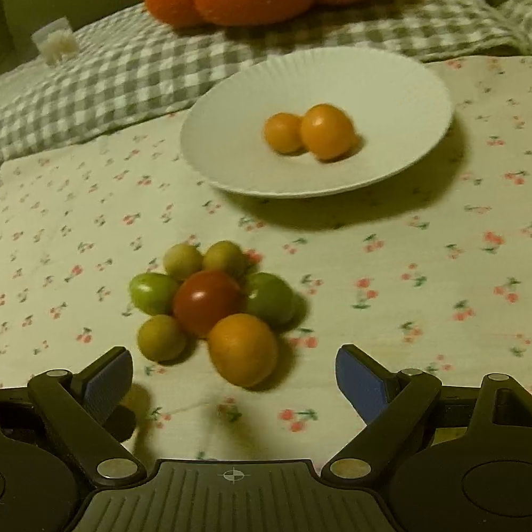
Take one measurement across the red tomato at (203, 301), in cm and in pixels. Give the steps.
Physical size ≈ 3.8 cm
Endpoints: (178, 321), (233, 279)
Apparent size = √((233 - 178)² + (321 - 279)²) = 69 px
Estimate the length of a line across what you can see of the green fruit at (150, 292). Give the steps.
Physical size ≈ 2.5 cm
Endpoints: (144, 312), (157, 273)
Apparent size = √((157 - 144)² + (312 - 273)²) = 41 px
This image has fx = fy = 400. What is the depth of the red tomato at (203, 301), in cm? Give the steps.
Distance from the camera = focal length × physical size / apparent size = 400 × 3.8 / 69 = 22.0 cm
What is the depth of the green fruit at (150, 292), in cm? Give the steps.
Distance from the camera = focal length × physical size / apparent size = 400 × 2.5 / 41 = 24.4 cm
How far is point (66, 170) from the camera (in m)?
0.44
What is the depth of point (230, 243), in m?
0.24
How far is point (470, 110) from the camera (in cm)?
28.5
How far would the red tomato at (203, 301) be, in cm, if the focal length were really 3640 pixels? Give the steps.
Distance from the camera = focal length × physical size / apparent size = 3640 × 3.8 / 69 = 200.5 cm
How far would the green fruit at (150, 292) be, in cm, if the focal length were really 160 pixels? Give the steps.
Distance from the camera = focal length × physical size / apparent size = 160 × 2.5 / 41 = 9.8 cm
